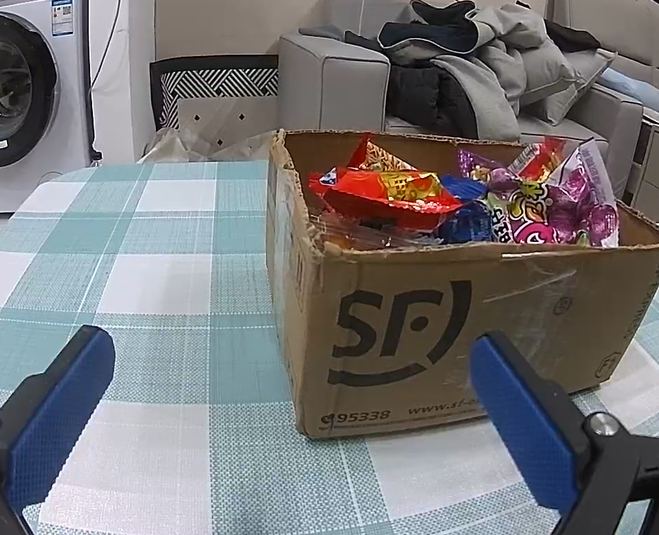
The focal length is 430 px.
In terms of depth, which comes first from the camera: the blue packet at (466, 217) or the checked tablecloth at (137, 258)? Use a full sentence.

Checking the blue packet at (466, 217) against the checked tablecloth at (137, 258), the one with less depth is the blue packet.

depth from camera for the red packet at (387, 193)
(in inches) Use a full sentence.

The red packet at (387, 193) is at a depth of 8.2 in.

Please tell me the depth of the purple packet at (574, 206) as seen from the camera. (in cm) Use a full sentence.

The distance from the camera to the purple packet at (574, 206) is 23.7 cm.

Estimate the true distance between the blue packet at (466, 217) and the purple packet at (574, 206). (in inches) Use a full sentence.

The distance from the blue packet at (466, 217) to the purple packet at (574, 206) is 3.3 in.

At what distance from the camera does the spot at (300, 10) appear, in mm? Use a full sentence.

The spot at (300, 10) has a depth from the camera of 1901 mm.

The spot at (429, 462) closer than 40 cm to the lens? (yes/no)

yes

